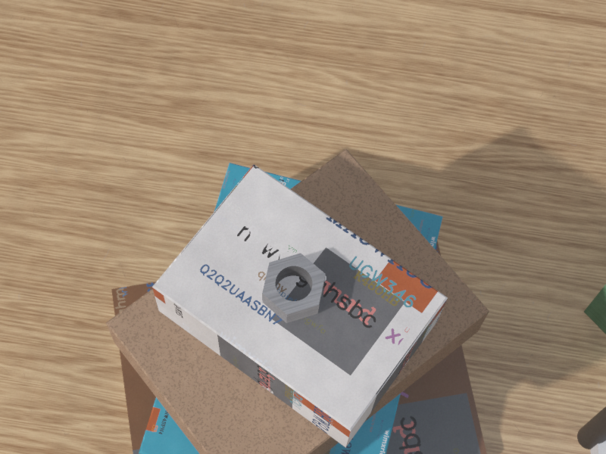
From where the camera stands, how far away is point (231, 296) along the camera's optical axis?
1.846 feet

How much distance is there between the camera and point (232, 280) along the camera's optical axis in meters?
0.56

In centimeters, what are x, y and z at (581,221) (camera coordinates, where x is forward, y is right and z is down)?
(73.4, 16.5, -0.3)

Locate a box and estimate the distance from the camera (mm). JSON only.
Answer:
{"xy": [313, 349], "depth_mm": 555}

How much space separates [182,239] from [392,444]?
6.71 inches

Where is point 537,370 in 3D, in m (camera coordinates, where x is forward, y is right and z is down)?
(0.701, 0.132, 0.081)

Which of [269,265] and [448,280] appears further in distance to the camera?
[448,280]

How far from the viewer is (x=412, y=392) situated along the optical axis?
26.91 inches

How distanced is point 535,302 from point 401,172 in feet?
0.36

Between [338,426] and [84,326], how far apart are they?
0.21m

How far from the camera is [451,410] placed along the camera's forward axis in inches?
26.79

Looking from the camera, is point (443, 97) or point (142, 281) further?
point (443, 97)

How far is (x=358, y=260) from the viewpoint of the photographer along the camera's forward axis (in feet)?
1.87

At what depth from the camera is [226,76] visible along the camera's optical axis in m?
0.76

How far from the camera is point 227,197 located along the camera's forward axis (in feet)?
1.90

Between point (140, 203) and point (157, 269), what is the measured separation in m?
0.04

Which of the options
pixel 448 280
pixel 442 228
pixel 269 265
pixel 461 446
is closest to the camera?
pixel 269 265

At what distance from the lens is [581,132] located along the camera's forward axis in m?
0.76
